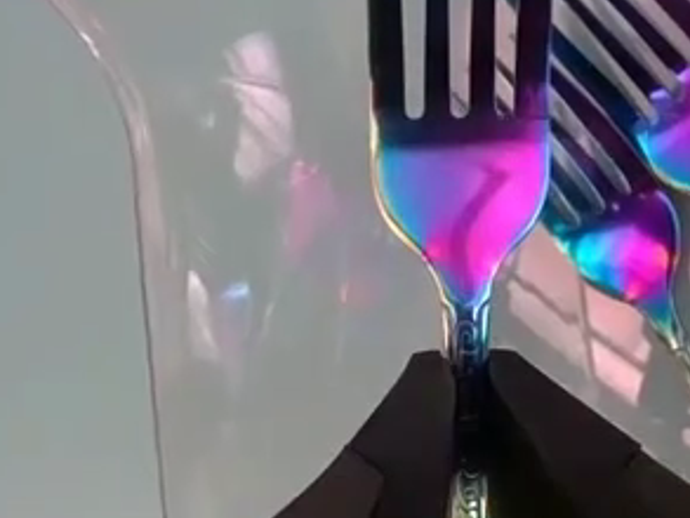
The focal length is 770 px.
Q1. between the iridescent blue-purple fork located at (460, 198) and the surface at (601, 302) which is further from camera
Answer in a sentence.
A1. Of the iridescent blue-purple fork located at (460, 198) and the surface at (601, 302), the more remote from the camera is the surface at (601, 302).

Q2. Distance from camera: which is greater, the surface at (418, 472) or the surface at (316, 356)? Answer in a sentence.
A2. Between the surface at (418, 472) and the surface at (316, 356), the object deeper in the scene is the surface at (316, 356).

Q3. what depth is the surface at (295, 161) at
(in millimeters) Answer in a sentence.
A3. Judging by eye, the surface at (295, 161) is 199mm from the camera.

